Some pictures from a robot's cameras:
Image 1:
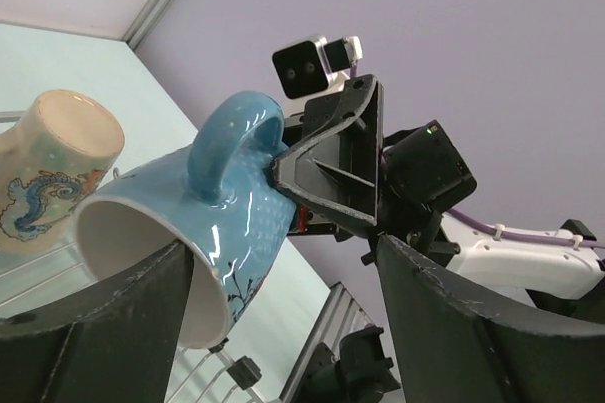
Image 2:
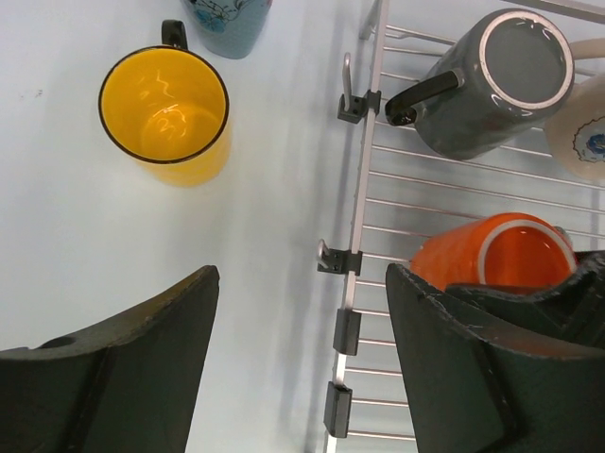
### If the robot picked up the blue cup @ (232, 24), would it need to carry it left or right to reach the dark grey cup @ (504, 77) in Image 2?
right

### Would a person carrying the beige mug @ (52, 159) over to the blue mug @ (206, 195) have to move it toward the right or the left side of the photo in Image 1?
right

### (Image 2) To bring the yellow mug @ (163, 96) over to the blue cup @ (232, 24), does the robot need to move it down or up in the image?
up

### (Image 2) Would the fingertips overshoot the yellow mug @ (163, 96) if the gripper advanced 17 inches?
yes

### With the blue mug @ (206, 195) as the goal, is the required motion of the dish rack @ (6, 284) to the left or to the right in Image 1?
right

